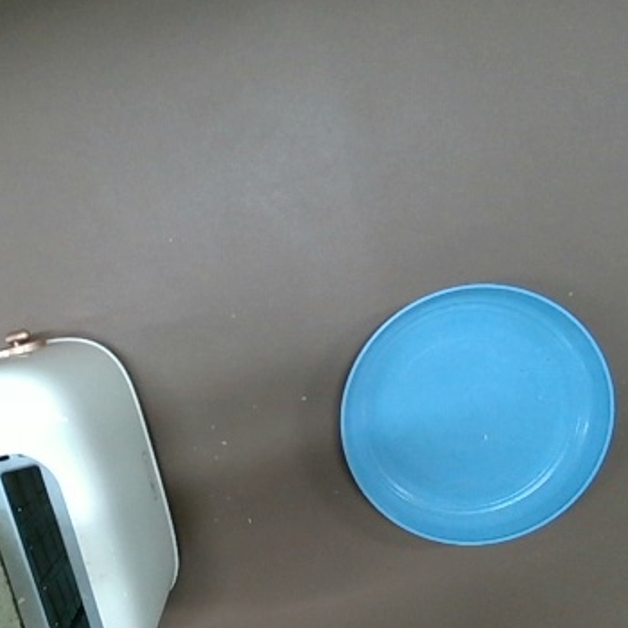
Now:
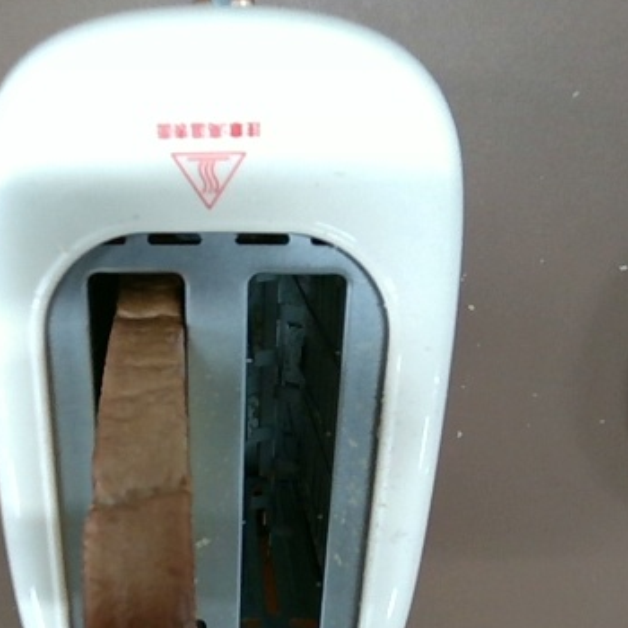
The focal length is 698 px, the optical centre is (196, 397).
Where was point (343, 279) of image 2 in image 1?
[36, 466]
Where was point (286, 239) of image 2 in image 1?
[8, 457]
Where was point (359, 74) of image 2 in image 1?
[14, 390]
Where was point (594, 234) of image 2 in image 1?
[278, 384]
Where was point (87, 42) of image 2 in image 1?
out of view
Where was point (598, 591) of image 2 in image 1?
[392, 607]
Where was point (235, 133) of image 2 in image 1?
out of view
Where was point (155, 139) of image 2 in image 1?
out of view
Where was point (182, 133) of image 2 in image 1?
out of view
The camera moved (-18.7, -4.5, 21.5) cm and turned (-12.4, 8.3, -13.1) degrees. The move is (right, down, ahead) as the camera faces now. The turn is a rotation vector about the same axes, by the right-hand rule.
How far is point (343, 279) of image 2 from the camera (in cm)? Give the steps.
Same point in image 1: (36, 466)
Lens distortion: small
Without the rotation = (36, 466) rotated by (12.4, -8.3, 13.1) degrees = (-71, 263)
Disparity in x = -71 − 343 = -414 px
Pixels from centre = -71 − 196 = -267 px
Depth = (focal length × move right − pixels from centre × move ahead) / disparity = (698 × (-18.7) − (-267) × 21.5) / (-414) = (-13052.6 − (-5740.5)) / (-414) = -7312.1 / (-414) = 17.7 cm
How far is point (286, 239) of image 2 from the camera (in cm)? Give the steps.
Same point in image 1: (8, 457)
Lens distortion: small
Without the rotation = (8, 457) rotated by (12.4, -8.3, 13.1) degrees = (-100, 246)
Disparity in x = -100 − 286 = -386 px
Pixels from centre = -100 − 196 = -296 px
Depth = (focal length × move right − pixels from centre × move ahead) / disparity = (698 × (-18.7) − (-296) × 21.5) / (-386) = (-13052.6 − (-6364)) / (-386) = -6688.6 / (-386) = 17.3 cm
